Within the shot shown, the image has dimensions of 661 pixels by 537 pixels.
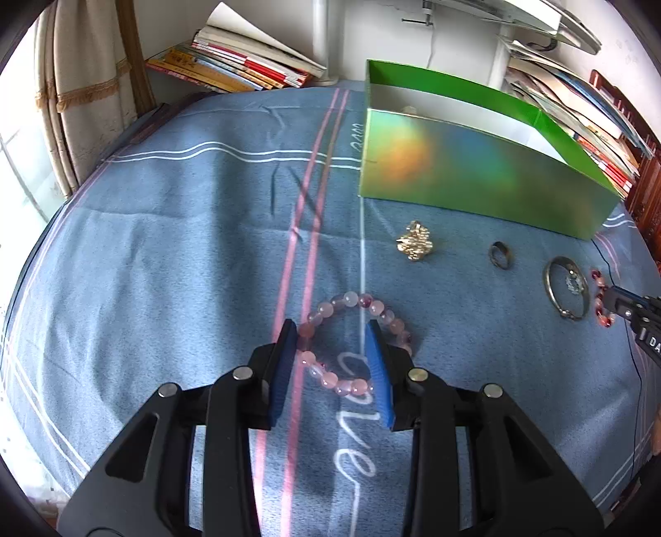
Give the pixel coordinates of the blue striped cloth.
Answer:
(174, 264)

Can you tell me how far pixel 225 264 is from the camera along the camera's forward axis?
0.151m

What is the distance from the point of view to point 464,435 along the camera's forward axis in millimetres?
94

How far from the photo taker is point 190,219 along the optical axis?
17.5cm

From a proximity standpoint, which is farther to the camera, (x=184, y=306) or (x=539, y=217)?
(x=539, y=217)

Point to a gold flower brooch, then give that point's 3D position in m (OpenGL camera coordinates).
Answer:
[415, 247], at (0.052, 0.009, -0.150)

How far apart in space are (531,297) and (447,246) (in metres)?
0.077

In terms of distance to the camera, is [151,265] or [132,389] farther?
[151,265]

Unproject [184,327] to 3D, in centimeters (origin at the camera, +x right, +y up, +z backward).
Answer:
(-8.4, -3.8, -12.7)

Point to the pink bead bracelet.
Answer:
(358, 345)

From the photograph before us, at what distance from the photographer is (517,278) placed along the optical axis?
149mm

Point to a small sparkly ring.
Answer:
[575, 284]

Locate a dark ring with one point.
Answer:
(501, 255)

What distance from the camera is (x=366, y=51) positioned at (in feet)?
1.250

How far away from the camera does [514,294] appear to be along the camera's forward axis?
0.141 metres

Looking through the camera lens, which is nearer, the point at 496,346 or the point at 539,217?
the point at 496,346

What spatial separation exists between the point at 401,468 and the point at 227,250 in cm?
16.2

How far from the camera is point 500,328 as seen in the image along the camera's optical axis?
5.06 inches

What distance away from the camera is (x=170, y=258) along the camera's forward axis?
0.156 meters

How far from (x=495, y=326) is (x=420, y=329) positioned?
0.172 feet

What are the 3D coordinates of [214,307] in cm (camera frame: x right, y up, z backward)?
(-6.6, -2.6, -13.3)

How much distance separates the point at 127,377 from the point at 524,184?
0.303m
